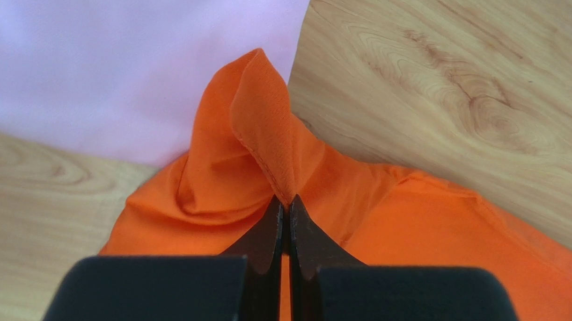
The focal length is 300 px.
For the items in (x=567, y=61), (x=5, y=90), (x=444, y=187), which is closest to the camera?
(x=5, y=90)

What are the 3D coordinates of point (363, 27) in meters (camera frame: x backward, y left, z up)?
(-0.242, -0.062, 0.107)

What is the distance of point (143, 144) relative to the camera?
8.20 inches

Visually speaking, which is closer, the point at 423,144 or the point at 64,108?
the point at 64,108

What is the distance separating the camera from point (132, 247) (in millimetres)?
207

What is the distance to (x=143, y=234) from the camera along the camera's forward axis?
0.206 m

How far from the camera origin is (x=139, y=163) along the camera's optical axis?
21.7cm

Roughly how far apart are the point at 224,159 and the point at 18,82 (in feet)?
0.414

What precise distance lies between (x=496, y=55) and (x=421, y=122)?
9.7 cm

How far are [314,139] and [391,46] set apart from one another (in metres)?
0.105

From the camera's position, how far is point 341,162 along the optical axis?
23.2cm

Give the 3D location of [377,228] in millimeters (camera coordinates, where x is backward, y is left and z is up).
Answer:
(-258, -78, -58)

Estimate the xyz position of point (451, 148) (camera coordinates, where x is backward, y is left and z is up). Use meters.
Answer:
(-0.272, -0.150, 0.011)

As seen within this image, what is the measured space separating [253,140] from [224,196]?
0.062 metres

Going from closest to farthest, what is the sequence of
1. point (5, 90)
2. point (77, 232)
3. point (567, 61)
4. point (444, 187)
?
point (5, 90), point (77, 232), point (444, 187), point (567, 61)

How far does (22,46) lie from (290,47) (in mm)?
160

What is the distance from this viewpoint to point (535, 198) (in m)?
0.299

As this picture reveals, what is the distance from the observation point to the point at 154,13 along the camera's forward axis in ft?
0.609

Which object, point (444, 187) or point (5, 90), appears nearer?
point (5, 90)

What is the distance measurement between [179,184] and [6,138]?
11.4 cm

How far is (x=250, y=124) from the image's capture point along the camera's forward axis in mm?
145

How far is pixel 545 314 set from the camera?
31.5 cm
